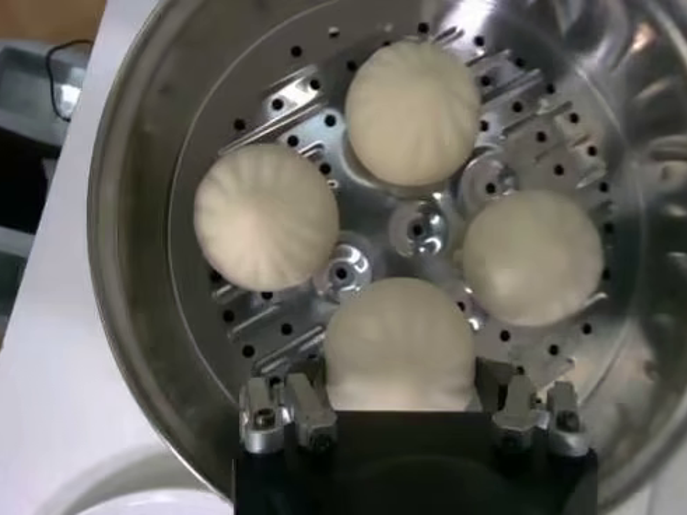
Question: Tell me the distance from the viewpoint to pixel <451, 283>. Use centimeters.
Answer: 26.4 centimetres

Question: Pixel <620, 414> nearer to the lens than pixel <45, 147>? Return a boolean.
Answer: True

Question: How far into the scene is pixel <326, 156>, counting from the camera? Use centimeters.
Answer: 26.9 centimetres

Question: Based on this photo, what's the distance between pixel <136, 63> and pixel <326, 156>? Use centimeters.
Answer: 10.6 centimetres

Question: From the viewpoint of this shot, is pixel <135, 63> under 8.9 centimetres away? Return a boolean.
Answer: False

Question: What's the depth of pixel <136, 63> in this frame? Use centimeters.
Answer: 20.1 centimetres

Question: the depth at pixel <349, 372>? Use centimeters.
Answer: 22.0 centimetres

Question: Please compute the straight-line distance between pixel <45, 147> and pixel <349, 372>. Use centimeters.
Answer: 90.3 centimetres

